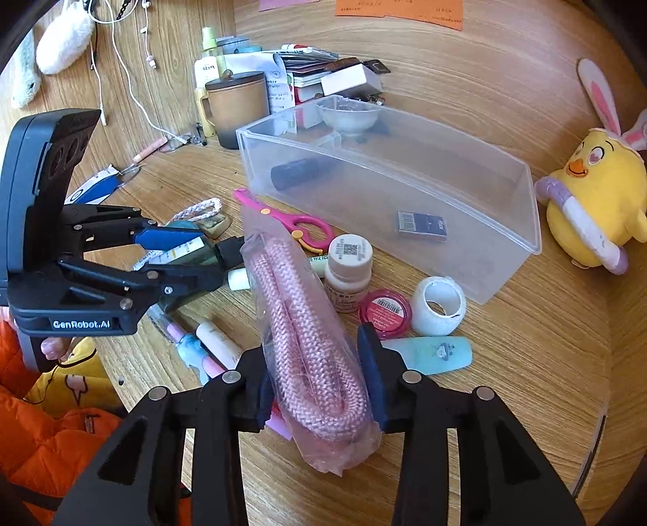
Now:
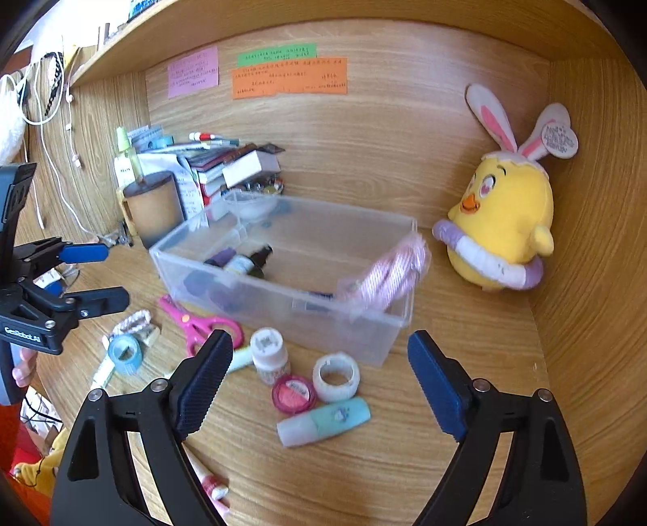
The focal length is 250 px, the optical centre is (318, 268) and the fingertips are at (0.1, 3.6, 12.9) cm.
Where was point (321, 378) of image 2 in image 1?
[424, 301]
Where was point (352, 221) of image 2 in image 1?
[464, 149]
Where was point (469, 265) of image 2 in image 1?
[573, 226]
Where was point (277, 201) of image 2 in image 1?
[377, 118]
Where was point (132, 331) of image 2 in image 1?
[196, 219]
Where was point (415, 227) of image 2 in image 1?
[528, 172]
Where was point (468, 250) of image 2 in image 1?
[575, 210]
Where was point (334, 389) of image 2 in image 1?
[437, 317]
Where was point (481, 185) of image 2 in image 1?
[590, 153]
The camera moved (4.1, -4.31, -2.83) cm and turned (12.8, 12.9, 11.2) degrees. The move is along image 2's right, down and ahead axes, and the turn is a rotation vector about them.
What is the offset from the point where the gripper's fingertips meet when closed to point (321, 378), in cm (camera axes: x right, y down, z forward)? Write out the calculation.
In image 1: (424, 301)
Lens distortion: too large to triangulate
Estimated depth ≈ 18.4 cm
Right of the camera ≈ 0.2 cm
Down from the camera ≈ 8.6 cm
From the fingertips = (right, down, depth) - fingertips = (0.2, 8.6, 18.4) - (0.1, 3.6, 12.9) = (0.1, 5.0, 5.5) cm
Is that point where the fingertips would close? no
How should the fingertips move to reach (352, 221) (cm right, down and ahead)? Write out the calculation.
In image 1: (464, 149)
Lens distortion: too large to triangulate
Estimated depth ≈ 30.5 cm
Right of the camera = (x - centre x) · depth / focal length = (352 - 318) · 30.5 / 250 = 4.1 cm
Down from the camera = (y - centre y) · depth / focal length = (221 - 268) · 30.5 / 250 = -5.7 cm
From the fingertips = (right, down, depth) - fingertips = (4.1, -5.7, 30.5) - (0.1, 3.6, 12.9) = (4.0, -9.3, 17.6) cm
Is that point where the fingertips would close? no
